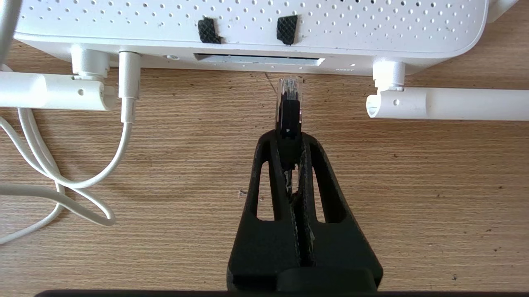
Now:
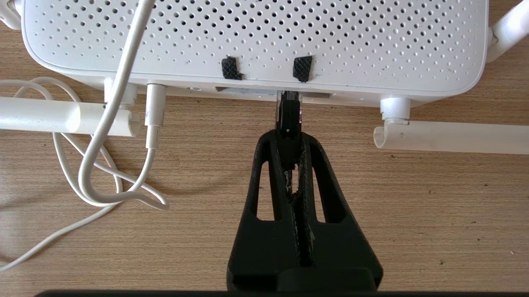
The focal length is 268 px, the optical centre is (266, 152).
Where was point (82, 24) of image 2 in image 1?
out of view
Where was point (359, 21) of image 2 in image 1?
out of view
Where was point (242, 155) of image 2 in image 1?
[225, 155]
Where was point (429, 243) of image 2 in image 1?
[440, 255]
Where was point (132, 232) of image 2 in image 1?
[95, 247]
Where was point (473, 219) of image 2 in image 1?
[488, 226]
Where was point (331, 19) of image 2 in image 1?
out of view
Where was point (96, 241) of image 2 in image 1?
[51, 258]
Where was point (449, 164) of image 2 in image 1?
[459, 164]
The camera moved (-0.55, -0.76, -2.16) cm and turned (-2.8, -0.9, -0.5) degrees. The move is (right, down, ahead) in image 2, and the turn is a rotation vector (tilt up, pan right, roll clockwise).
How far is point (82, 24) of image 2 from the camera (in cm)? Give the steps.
Match in image 1: out of view, so can't triangulate
Depth ~ 11.2 cm
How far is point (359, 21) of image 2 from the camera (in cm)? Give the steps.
Match in image 1: out of view, so can't triangulate
Depth ~ 11.7 cm
